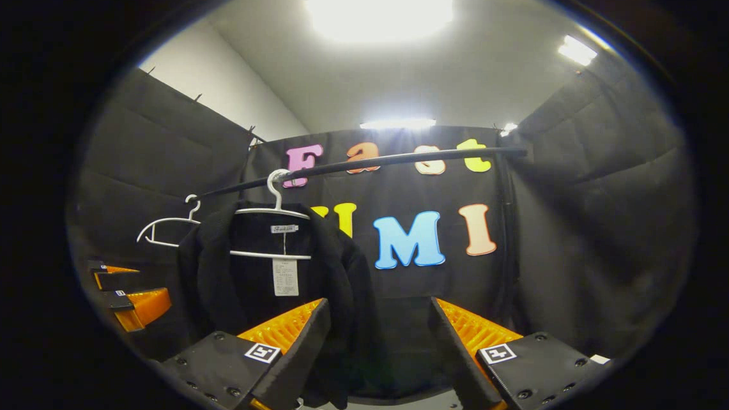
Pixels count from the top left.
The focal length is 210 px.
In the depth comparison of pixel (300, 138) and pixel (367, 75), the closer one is pixel (300, 138).
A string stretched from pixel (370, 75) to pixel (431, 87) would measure 0.77 meters.
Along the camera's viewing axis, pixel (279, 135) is 2.51 meters out.
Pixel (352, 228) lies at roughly 1.02 meters from the camera.
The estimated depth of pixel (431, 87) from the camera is 2.04 meters.
